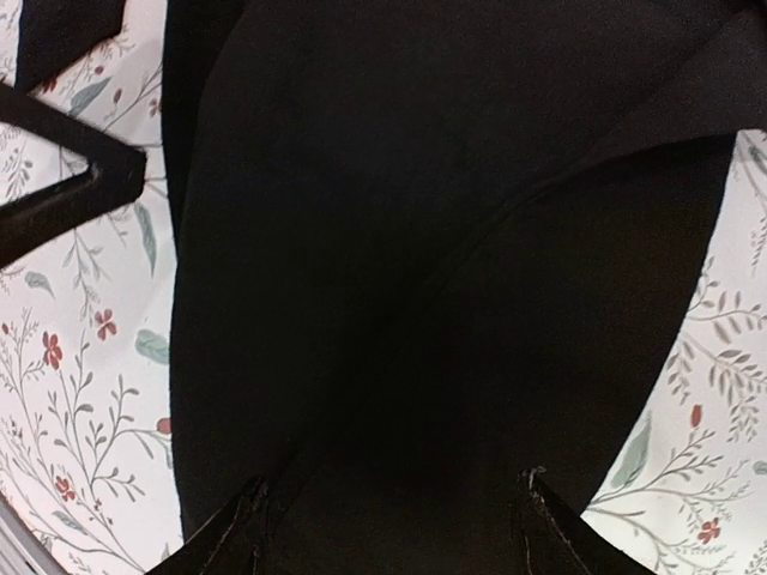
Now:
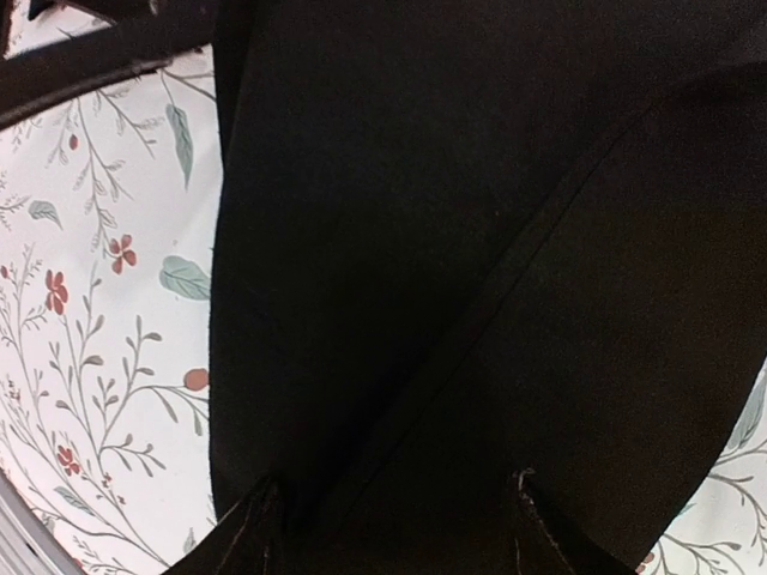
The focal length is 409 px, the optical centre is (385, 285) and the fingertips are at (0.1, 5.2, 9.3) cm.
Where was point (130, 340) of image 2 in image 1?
[114, 393]
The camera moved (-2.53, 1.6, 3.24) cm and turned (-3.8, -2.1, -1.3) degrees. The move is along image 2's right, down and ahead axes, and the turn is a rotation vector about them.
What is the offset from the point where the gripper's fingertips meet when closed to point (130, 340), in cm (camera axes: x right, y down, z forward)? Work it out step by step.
Same point in image 1: (114, 393)
Lens distortion: too large to triangulate
Depth by eye ~ 12.6 cm
Right of the camera ~ -9.2 cm
Down from the camera ~ 2.0 cm
Offset = (right, down, depth) - fingertips = (-9.2, 2.0, 12.6) - (0.1, 5.2, 9.3) = (-9.3, -3.2, 3.3) cm
Between the fingers? no
